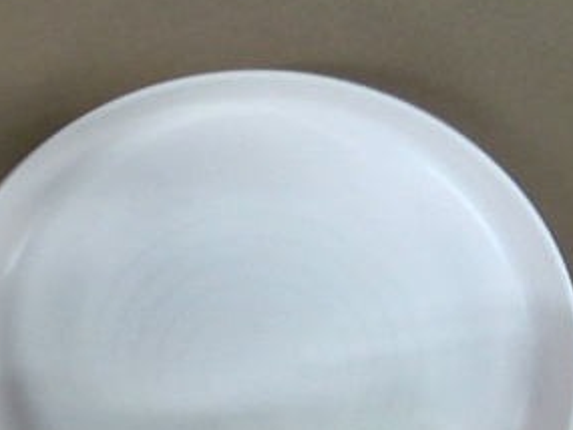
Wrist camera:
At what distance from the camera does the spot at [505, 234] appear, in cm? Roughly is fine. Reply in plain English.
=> Depth: 22 centimetres.
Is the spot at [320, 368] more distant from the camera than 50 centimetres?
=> no
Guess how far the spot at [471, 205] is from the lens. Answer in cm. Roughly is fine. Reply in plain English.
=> It's roughly 22 centimetres from the lens.
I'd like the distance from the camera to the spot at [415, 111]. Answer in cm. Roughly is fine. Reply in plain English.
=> The spot at [415, 111] sits about 20 centimetres away.
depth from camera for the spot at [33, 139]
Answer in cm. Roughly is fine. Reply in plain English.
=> Close to 22 centimetres.
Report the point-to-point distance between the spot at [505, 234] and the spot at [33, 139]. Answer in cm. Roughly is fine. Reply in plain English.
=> Roughly 13 centimetres in a straight line.
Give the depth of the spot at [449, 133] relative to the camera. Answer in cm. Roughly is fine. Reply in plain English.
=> The camera is 21 centimetres from the spot at [449, 133].
